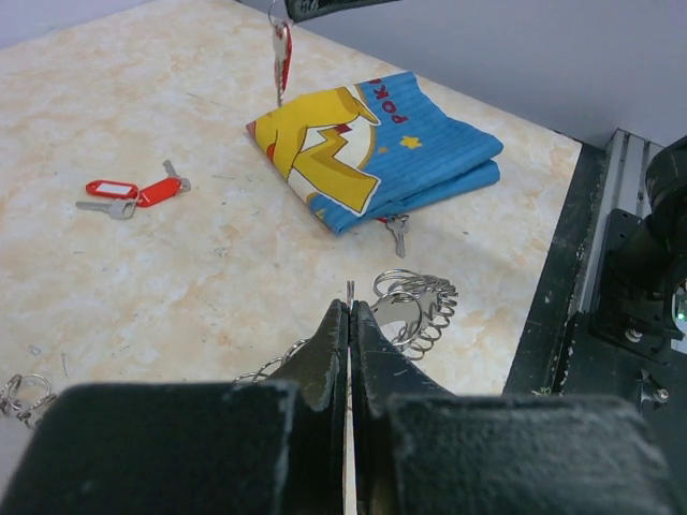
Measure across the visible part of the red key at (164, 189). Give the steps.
Actual span ~ 4.4 cm
Opposite edges: (138, 201), (181, 182)
Apparent span = sqrt((181 - 138)**2 + (201 - 182)**2) = 47 px
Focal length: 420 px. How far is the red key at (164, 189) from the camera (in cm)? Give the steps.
Depth = focal length * actual span / apparent span = 420 * 4.4 / 47 = 39.3 cm
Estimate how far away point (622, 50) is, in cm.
56.9
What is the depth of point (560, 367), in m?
0.361
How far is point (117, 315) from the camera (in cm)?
32.2
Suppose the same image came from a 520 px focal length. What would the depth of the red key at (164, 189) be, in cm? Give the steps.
Depth = focal length * actual span / apparent span = 520 * 4.4 / 47 = 48.7 cm
